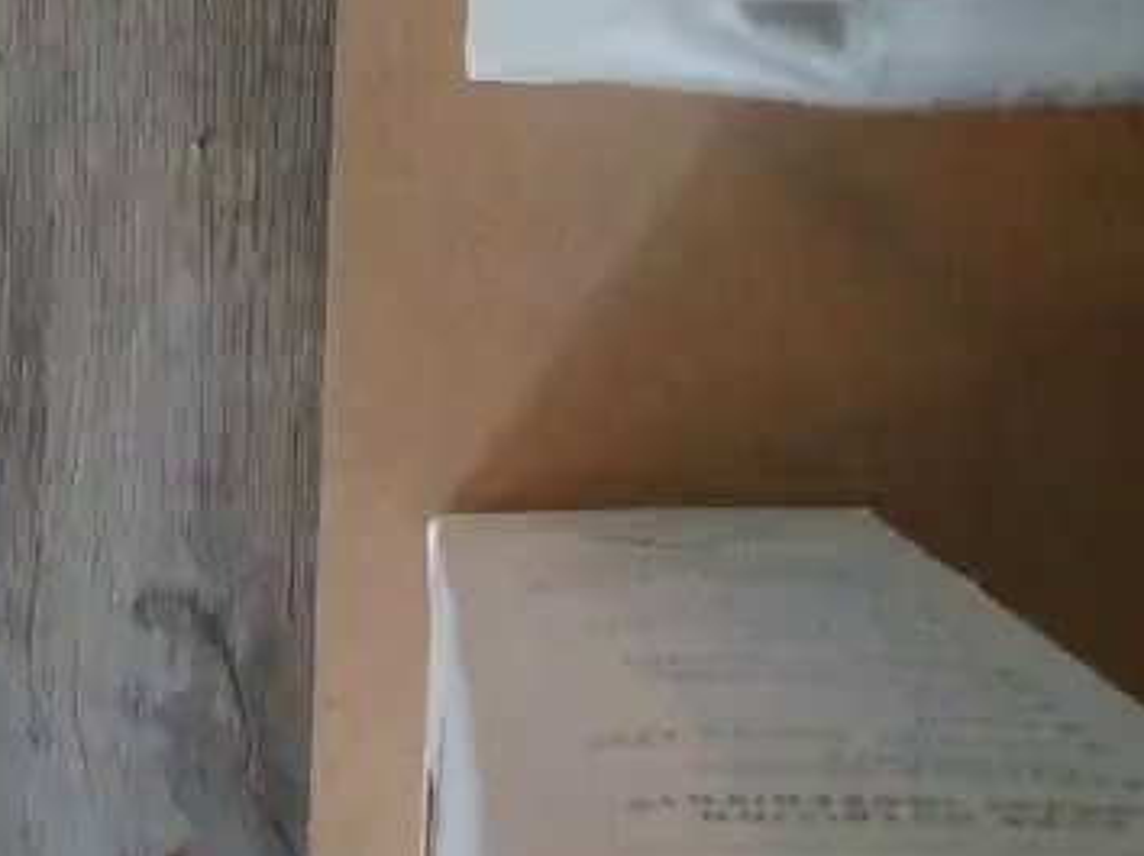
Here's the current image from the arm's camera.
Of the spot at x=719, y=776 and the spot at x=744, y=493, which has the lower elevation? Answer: the spot at x=744, y=493
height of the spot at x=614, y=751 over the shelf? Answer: 120 millimeters
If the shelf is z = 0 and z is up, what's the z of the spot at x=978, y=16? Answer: 184 millimeters
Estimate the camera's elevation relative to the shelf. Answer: 287 millimeters
